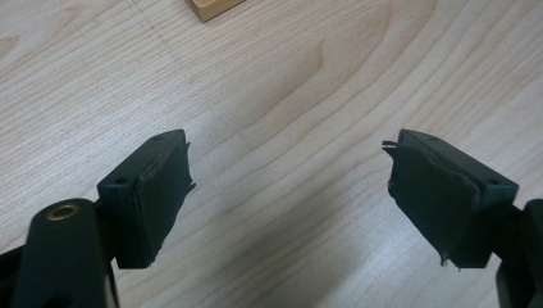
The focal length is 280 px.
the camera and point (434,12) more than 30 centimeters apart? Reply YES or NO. NO
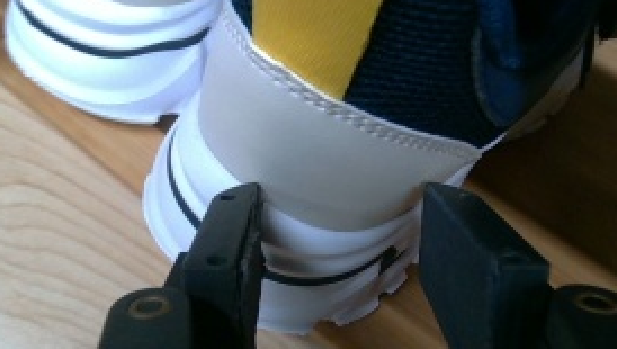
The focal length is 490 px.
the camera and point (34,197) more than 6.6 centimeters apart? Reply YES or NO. YES
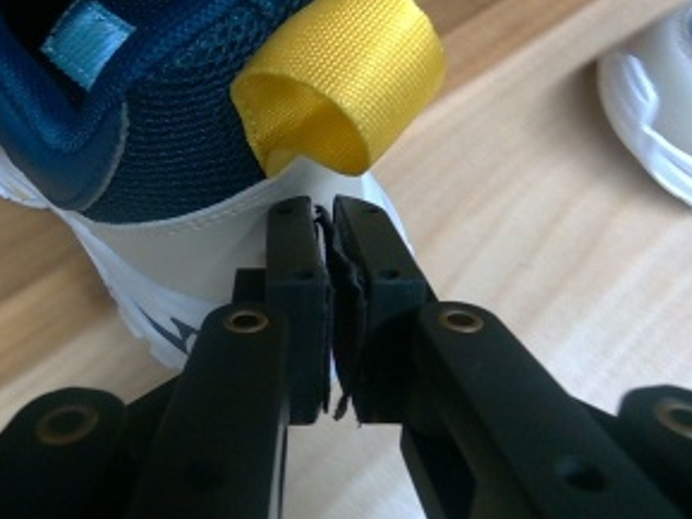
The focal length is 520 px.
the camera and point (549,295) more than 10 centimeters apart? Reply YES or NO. YES
